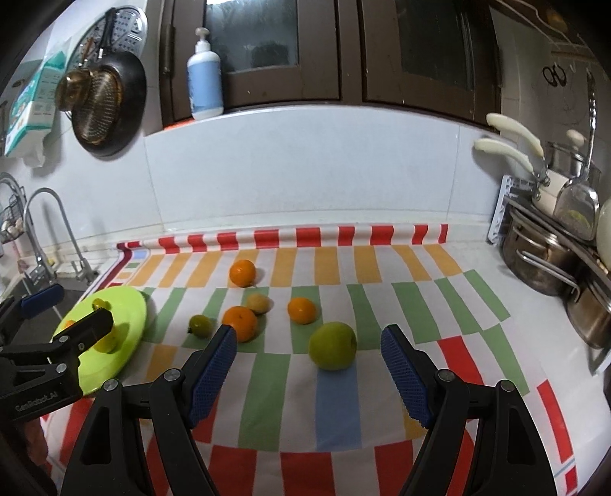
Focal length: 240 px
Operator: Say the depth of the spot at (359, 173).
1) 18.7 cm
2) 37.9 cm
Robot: 2)
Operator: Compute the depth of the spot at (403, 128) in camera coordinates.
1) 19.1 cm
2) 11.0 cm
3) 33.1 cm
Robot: 3)
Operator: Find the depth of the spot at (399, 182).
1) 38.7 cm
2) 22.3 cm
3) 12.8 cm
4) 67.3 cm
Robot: 1)
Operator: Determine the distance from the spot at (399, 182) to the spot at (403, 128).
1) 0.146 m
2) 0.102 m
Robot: 2)
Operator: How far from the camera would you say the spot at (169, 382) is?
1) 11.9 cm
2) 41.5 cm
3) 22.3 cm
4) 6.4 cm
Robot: 4)
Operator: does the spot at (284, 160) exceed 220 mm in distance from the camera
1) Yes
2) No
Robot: 1)
